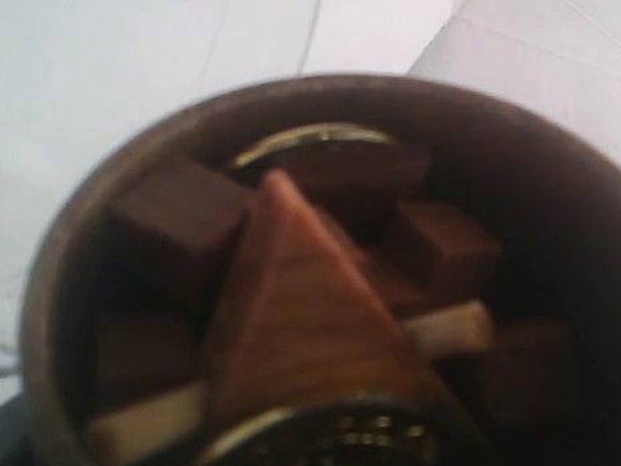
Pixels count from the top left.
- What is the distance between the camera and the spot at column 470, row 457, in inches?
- Approximately 3.2 in
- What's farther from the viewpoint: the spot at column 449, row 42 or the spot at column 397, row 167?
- The spot at column 449, row 42
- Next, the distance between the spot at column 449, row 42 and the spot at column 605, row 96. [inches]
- Approximately 9.8 in
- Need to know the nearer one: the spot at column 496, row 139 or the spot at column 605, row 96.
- The spot at column 496, row 139
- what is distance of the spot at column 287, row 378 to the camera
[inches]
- Approximately 3.3 in
